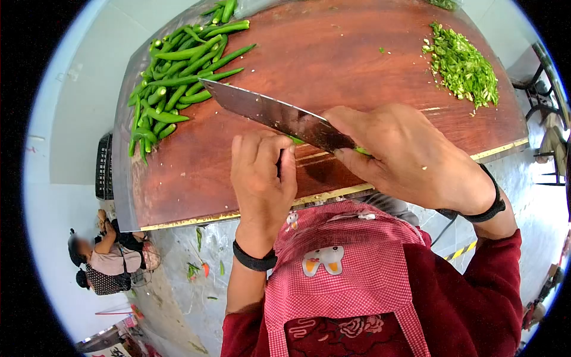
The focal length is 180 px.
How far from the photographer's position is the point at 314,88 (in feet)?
0.777

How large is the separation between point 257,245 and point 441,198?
202 millimetres

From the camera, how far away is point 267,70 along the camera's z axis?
0.246 m

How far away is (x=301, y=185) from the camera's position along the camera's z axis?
9.42 inches

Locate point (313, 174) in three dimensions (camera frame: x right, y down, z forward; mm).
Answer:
(14, -10, 236)

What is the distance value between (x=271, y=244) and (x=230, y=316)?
169mm

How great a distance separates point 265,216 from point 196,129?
203 millimetres

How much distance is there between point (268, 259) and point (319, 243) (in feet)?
0.365

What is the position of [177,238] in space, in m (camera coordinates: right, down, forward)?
(-0.950, 0.424, 1.106)

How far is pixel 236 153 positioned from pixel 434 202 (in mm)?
196

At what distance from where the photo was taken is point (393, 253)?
21.9 centimetres

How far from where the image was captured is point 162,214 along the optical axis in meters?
0.286

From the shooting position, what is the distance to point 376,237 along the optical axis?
0.918ft

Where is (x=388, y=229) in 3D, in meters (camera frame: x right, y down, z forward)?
(0.150, 0.082, 0.289)

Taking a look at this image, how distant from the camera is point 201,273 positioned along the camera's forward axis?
109.7 cm

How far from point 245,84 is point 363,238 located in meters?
0.320

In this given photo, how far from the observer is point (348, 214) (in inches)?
13.22

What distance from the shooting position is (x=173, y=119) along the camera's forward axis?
238mm
